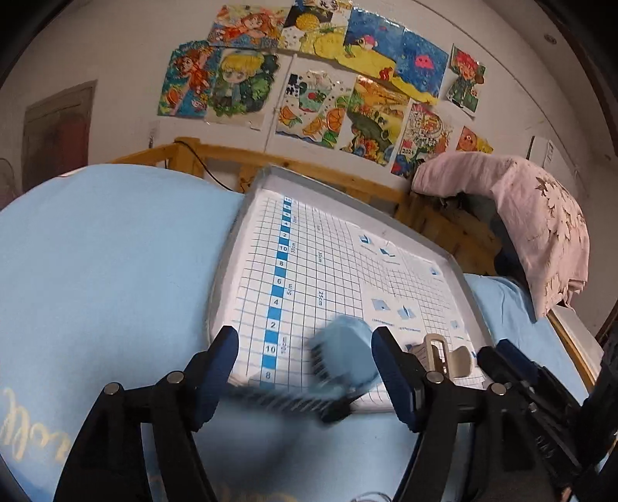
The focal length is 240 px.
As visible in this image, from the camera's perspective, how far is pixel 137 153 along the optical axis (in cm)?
53.9

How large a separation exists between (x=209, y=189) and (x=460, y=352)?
316mm

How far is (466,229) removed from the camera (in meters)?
0.719

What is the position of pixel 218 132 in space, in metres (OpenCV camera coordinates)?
(-0.365, -0.570, 0.833)

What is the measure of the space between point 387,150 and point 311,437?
3.541ft

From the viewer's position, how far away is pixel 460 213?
2.454 feet

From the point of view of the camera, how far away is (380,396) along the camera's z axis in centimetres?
15.7

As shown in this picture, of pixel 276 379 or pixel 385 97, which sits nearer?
pixel 276 379

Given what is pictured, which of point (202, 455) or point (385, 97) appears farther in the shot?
point (385, 97)

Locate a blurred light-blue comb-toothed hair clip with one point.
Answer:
[344, 359]

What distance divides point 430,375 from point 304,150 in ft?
3.267

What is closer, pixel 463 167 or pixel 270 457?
pixel 270 457

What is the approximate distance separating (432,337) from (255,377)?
173 millimetres

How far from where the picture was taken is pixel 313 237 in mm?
258

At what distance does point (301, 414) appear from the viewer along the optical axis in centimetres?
14.4

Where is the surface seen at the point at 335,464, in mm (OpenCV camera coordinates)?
(21, 136, 123)

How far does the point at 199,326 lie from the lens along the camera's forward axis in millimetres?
146

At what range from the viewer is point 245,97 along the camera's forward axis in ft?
2.496
